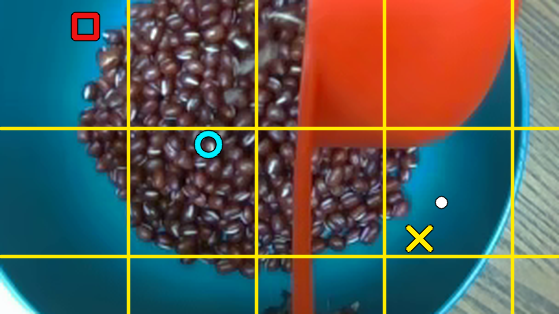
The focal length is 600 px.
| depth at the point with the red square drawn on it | 217 millimeters |
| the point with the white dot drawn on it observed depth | 200 millimeters |
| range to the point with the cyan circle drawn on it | 217 millimeters |
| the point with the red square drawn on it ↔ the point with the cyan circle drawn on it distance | 61 millimeters |
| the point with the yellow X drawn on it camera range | 204 millimeters |
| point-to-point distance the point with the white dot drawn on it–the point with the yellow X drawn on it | 14 millimeters |
